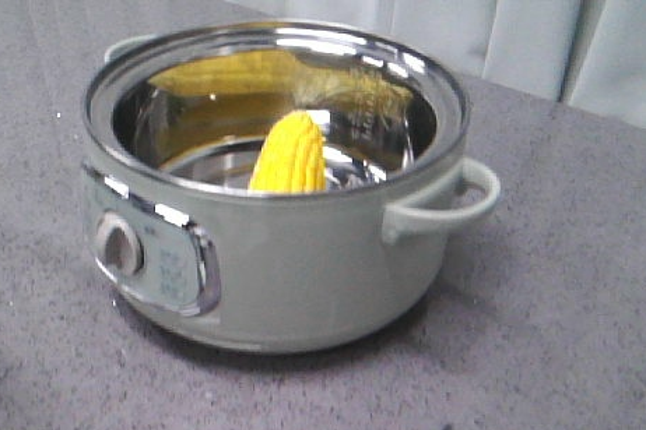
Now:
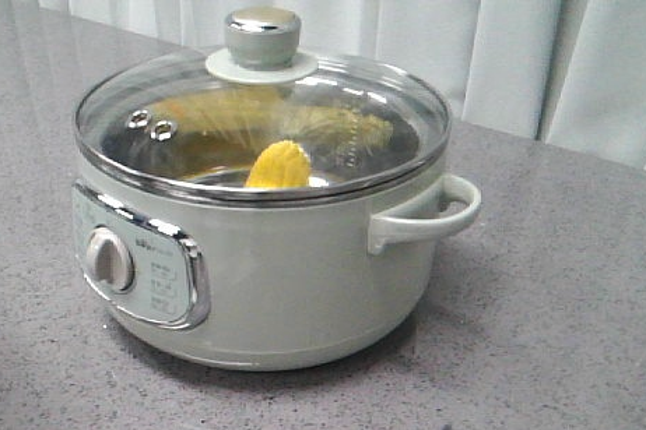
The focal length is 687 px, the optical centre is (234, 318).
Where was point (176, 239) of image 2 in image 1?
[186, 229]
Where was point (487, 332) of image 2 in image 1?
[499, 313]
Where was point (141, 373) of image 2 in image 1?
[151, 352]
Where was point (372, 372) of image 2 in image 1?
[382, 353]
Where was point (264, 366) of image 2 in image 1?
[274, 349]
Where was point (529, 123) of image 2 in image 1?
[552, 83]
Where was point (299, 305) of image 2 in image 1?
[310, 291]
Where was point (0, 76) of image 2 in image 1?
[4, 26]
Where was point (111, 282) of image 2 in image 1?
[120, 267]
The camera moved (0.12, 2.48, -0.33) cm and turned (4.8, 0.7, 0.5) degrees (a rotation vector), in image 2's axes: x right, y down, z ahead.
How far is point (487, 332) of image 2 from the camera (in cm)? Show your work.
Match in image 1: (499, 313)
Lens distortion: small
Without the rotation = (499, 313) rotated by (-4.8, -0.7, -0.5) degrees = (490, 368)
Parallax in y = 368 − 332 = 36 px
Pixels from centre = 368 − 318 = 50 px
Depth = (focal length × move down − pixels from centre × move ahead) / parallax = (687 × 2.48 − 50 × (-0.33)) / 36 = (1703.76 − (-16.5)) / 36 = 1720.26 / 36 = 47.8 cm
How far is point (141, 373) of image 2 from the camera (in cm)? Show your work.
Match in image 1: (151, 352)
Lens distortion: small
Without the rotation = (151, 352) rotated by (-4.8, -0.7, -0.5) degrees = (142, 411)
Parallax in y = 411 − 373 = 38 px
Pixels from centre = 411 − 318 = 93 px
Depth = (focal length × move down − pixels from centre × move ahead) / parallax = (687 × 2.48 − 93 × (-0.33)) / 38 = (1703.76 − (-30.69)) / 38 = 1734.45 / 38 = 45.6 cm
